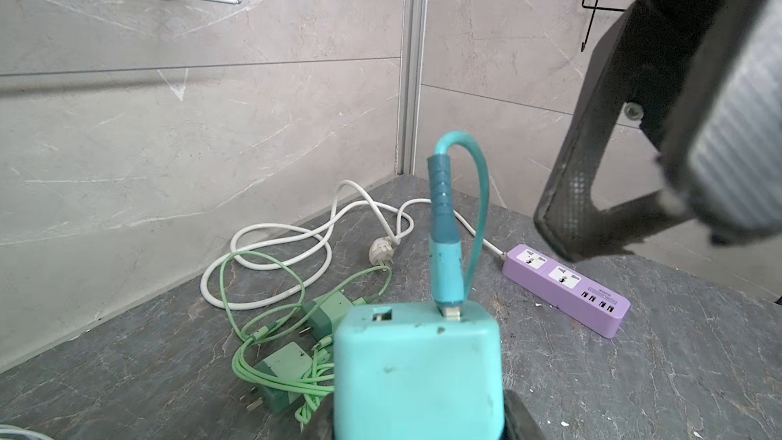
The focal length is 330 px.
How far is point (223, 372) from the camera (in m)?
0.315
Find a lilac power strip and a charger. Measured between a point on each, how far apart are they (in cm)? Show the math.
Lilac power strip: at (569, 290), depth ≈ 41.7 cm
Charger: at (414, 384), depth ≈ 7.6 cm
Difference in the image plane ≈ 19.1 cm
Depth difference = 41.7 - 7.6 = 34.1 cm
Distance = √(difference in the image plane² + depth difference²) = √(19.1² + 34.1²) = 39.1 cm
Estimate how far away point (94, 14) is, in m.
0.299
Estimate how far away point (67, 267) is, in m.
0.336
